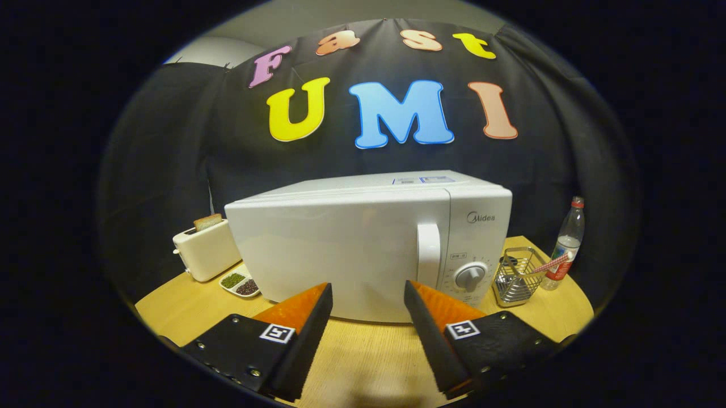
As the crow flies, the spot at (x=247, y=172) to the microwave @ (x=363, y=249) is 77.2 cm.
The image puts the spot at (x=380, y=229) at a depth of 18.0 cm.
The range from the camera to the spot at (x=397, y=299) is 21.0 cm.
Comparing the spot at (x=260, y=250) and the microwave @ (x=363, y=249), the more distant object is the spot at (x=260, y=250).
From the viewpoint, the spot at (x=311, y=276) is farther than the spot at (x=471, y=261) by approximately 5.7 cm.
